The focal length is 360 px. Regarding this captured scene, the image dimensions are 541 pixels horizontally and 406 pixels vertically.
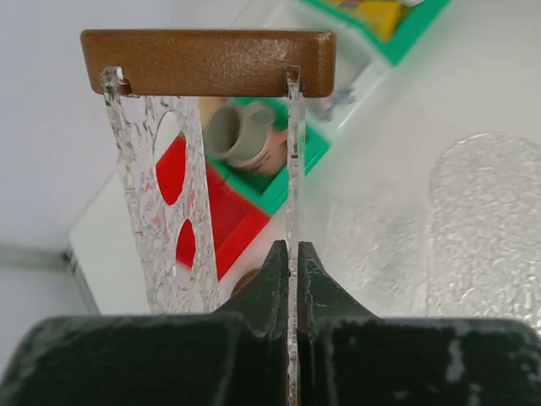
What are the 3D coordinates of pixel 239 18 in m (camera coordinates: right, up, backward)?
(-0.053, 0.327, -0.647)

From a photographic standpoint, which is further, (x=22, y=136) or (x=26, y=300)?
(x=26, y=300)

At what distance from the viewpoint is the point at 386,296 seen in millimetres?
400

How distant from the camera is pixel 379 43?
16.83 inches

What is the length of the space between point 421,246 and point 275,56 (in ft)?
1.133

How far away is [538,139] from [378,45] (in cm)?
20.7

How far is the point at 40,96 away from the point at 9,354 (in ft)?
1.244

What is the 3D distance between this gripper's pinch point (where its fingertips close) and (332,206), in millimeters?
323

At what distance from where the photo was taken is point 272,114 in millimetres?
429

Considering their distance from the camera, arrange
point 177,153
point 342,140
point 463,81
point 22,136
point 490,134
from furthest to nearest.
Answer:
1. point 22,136
2. point 177,153
3. point 342,140
4. point 463,81
5. point 490,134

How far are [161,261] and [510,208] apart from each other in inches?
14.13

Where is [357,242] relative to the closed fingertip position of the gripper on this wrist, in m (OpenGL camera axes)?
(0.097, -0.029, -0.286)

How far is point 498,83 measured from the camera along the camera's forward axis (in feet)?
1.295

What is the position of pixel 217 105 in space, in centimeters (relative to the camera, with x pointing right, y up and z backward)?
(-6.5, 12.1, -45.9)

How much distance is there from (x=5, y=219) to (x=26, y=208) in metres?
0.035

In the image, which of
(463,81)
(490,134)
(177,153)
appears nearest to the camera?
(490,134)

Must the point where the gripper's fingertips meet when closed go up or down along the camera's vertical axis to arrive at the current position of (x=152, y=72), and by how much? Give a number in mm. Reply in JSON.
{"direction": "up", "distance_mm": 57}

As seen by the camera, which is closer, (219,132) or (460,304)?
(460,304)

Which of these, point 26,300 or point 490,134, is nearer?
point 490,134

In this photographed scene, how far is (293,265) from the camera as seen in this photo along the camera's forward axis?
113 mm

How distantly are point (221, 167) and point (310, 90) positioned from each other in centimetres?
35.5

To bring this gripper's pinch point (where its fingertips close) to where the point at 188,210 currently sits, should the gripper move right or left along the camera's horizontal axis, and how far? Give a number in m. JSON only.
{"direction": "left", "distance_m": 0.050}

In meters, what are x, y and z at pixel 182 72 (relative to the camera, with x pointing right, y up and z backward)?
(-0.026, 0.039, -0.111)

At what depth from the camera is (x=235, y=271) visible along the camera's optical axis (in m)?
0.515

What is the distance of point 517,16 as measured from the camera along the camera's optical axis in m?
0.401

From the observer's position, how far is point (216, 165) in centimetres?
45.6

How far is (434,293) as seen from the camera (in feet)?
1.233
